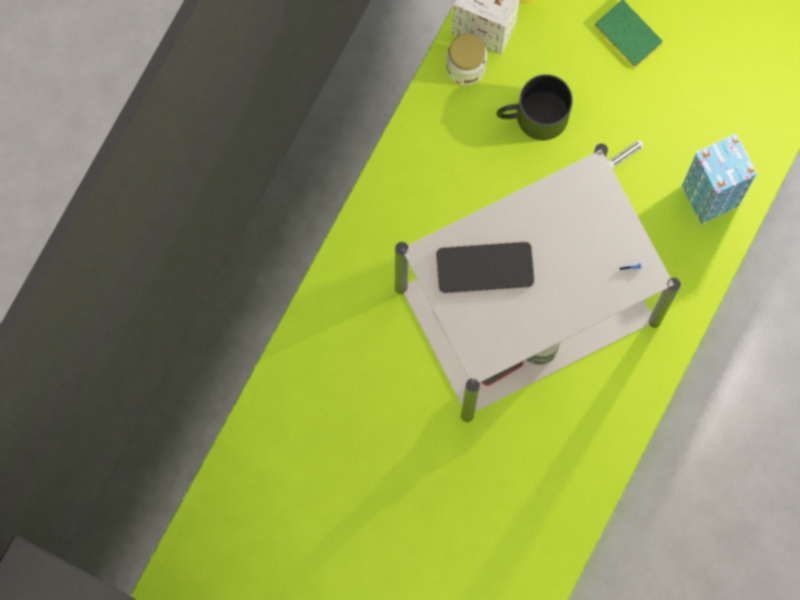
[request] Along the viewing direction, how far away is the screwdriver at (625, 154)?
[reply] about 440 centimetres
[request] Quick one: depth of the jar at (466, 59)?
[reply] about 434 centimetres
[request] depth from camera for the sponge at (628, 34)
[reply] about 443 centimetres
[request] Estimate the real-world distance between the sponge at (628, 34) and the jar at (466, 59).
[reply] about 28 centimetres
[request] i need the depth for the phone at (485, 267)
[reply] about 406 centimetres
